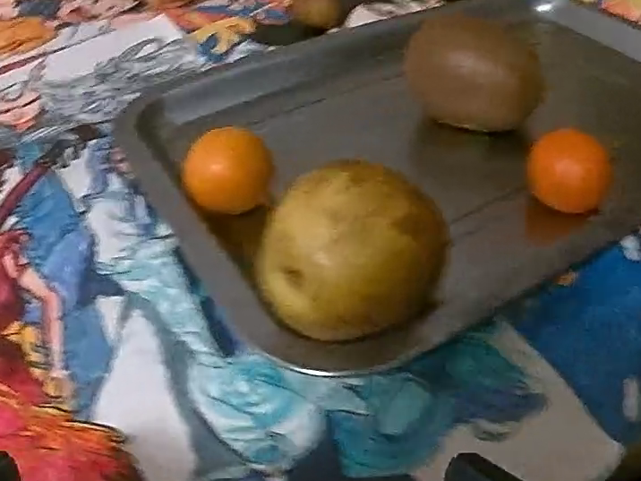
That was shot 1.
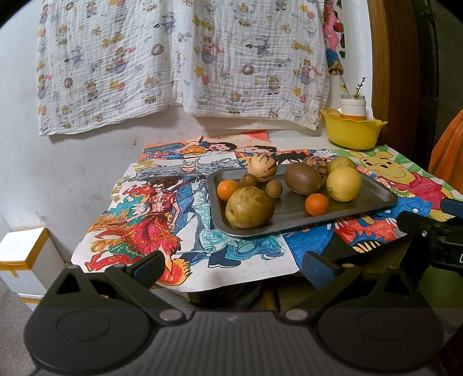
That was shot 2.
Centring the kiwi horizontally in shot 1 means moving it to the left.
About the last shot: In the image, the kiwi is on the right.
